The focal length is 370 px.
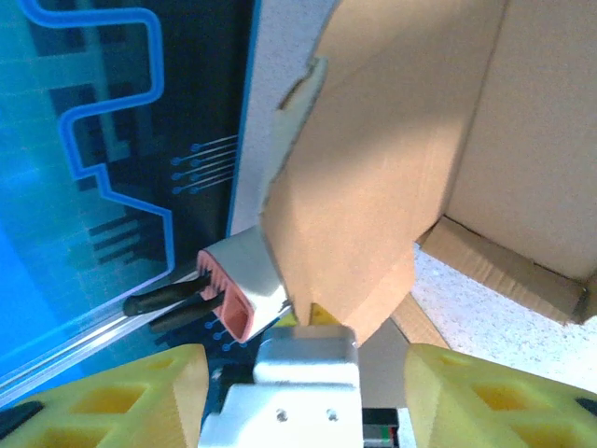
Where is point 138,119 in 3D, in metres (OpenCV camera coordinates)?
(-0.246, -0.165, 0.554)

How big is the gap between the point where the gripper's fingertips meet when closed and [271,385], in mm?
56

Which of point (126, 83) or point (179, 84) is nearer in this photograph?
point (126, 83)

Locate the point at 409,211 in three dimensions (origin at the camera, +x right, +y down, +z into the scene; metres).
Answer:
(0.102, -0.015, 0.340)

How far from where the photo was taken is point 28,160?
19.06 inches

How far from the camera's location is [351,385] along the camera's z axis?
13.9 cm

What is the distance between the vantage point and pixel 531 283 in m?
0.376

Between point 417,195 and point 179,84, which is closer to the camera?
point 417,195

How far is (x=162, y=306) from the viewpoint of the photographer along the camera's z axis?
1.615 ft

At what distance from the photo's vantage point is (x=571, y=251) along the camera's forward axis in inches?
13.94

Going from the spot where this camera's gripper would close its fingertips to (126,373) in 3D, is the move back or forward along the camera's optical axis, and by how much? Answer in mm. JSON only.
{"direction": "back", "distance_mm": 18}

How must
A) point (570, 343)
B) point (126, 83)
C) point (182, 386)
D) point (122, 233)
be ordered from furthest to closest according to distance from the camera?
point (122, 233) → point (126, 83) → point (570, 343) → point (182, 386)

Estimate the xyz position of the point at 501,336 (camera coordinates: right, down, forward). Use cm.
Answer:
(25.7, 13.8, 46.1)

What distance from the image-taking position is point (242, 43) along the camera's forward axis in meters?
0.588

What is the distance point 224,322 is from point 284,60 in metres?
0.416

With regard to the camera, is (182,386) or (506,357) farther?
(506,357)

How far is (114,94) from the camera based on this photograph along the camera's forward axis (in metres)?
0.502

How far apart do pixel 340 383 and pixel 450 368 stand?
70 millimetres

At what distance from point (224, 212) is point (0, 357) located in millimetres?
517

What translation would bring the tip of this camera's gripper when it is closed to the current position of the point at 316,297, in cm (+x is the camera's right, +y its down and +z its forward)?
(1.0, 1.4, 16.0)

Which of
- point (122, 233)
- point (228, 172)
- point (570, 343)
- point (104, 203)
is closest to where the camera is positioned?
point (570, 343)

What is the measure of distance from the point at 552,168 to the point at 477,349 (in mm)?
274

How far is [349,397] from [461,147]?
311mm

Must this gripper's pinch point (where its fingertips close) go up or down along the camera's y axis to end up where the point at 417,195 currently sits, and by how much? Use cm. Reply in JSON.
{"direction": "up", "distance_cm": 6.4}

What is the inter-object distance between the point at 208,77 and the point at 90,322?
0.601 m

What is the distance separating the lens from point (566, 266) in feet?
1.189

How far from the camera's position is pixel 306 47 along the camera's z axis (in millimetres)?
497
